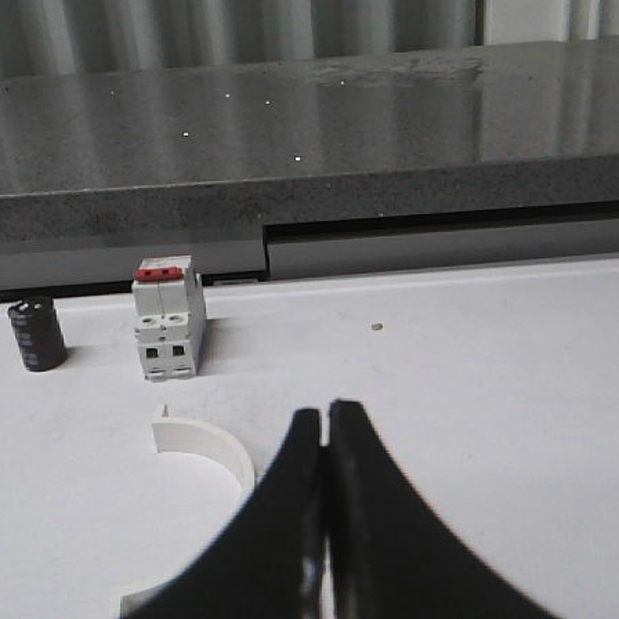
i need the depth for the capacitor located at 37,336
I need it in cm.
The camera is 48.0 cm from the capacitor located at 37,336.
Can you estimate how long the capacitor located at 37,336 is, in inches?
Somewhere around 2.1 in.
